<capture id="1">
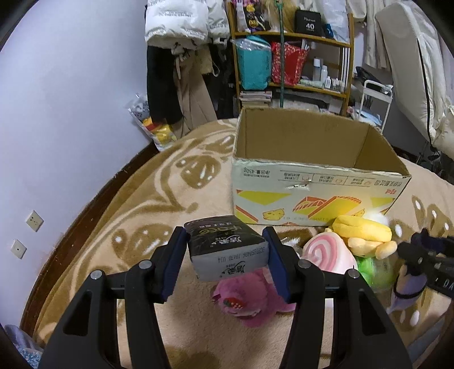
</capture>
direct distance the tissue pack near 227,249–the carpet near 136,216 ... 24.8 centimeters
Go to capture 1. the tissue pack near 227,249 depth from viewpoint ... 9.5 centimeters
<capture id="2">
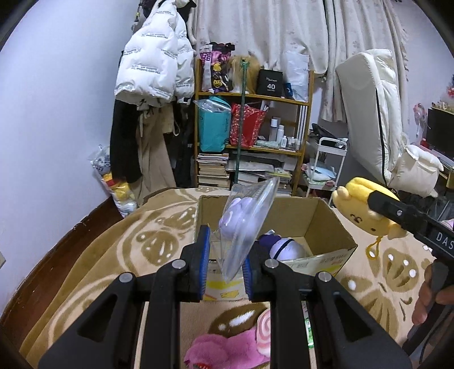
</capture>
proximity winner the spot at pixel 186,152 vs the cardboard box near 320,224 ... The cardboard box near 320,224
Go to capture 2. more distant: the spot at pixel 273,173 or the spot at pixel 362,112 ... The spot at pixel 273,173
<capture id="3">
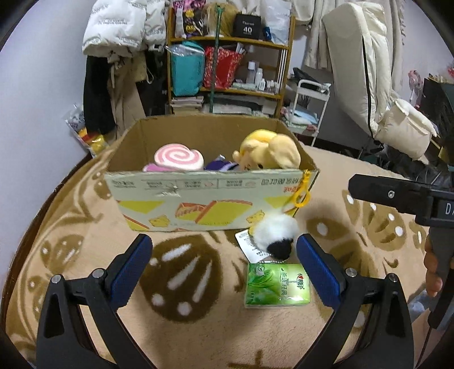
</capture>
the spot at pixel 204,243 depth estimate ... 23.0 centimeters
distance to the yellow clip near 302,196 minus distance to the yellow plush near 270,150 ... 4.0 centimeters
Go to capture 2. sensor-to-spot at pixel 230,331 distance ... 19.0 centimeters
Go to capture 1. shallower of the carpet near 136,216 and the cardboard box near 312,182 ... The cardboard box
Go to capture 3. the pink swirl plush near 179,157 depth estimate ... 26.2 centimeters
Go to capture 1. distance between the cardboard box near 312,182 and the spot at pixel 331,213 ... 7.2 centimeters
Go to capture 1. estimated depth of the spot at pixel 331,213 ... 19.9 centimeters
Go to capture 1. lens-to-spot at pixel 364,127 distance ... 23.2 centimeters
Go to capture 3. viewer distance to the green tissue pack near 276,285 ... 16.6 centimeters
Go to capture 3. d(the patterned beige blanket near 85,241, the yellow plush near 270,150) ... 29.8 centimeters
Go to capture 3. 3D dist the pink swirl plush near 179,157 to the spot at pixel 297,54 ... 125.4 centimeters
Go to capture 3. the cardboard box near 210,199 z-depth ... 19.2 centimeters
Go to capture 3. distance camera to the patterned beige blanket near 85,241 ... 20.5 centimeters
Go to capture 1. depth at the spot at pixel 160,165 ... 42.2 centimeters
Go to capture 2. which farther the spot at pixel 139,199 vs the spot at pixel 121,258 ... The spot at pixel 139,199
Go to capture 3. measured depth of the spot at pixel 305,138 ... 115.0 centimeters
